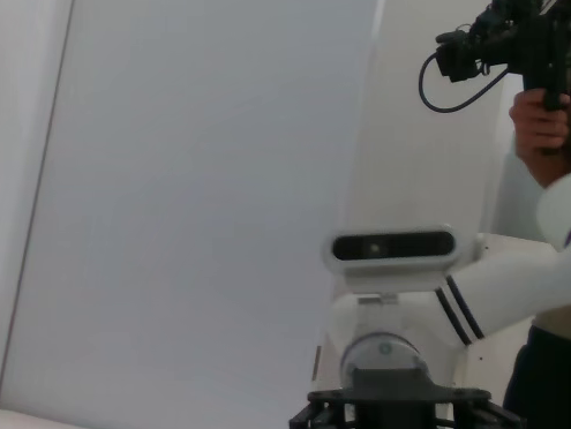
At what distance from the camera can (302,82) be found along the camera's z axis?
0.906 metres

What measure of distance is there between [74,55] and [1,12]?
0.529ft

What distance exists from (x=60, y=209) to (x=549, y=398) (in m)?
0.744

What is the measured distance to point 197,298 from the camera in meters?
0.896

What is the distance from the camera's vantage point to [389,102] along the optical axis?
5.697 ft

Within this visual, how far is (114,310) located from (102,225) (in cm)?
11.2

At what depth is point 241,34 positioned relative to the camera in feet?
3.009

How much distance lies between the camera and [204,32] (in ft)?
3.023

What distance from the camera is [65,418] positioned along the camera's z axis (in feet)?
2.926

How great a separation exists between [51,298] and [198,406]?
23.8 centimetres

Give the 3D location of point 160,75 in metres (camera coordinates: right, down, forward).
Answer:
(-0.165, -0.184, 0.923)

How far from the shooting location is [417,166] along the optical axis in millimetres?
1716

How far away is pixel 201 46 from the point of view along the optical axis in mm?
921

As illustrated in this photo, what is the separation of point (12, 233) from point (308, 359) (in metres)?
0.404

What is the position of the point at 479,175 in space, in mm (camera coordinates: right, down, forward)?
(464, -93, 1701)

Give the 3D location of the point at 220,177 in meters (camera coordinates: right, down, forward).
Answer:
(-0.084, -0.049, 0.907)

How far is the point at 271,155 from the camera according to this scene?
2.961ft

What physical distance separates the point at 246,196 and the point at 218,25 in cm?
23.0
